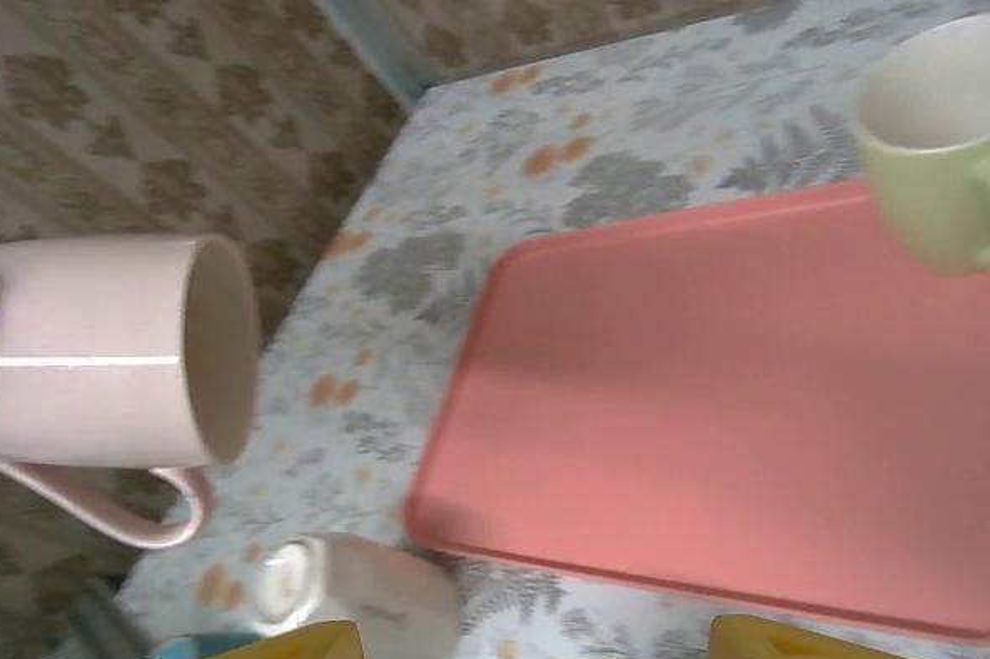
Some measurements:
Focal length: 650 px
**First claim: the handle at (52, 482) is not nearer the camera than the green mug at (954, 125). Second claim: the green mug at (954, 125) is not nearer the camera than the handle at (52, 482). Which is mistaken, the first claim or the second claim?**
the first claim

**In 'the green mug at (954, 125) is ___ the camera than the handle at (52, 482)', which phrase, farther from or closer to, would make the sentence right?**
farther from

**After applying np.flipud to the image, which would appear higher, the green mug at (954, 125) or the handle at (52, 482)?**
the handle

**In a top-to-bottom list of what's in the photo, would the green mug at (954, 125) be placed ahead of the handle at (52, 482)?**
yes

**When the gripper slides sideways to push the handle at (52, 482), which side of the gripper leads, right or left, from the camera's view?**
left

**Cropping steadily from the left border, which object starts losing pixels first: the handle at (52, 482) or the green mug at (954, 125)?**
the handle

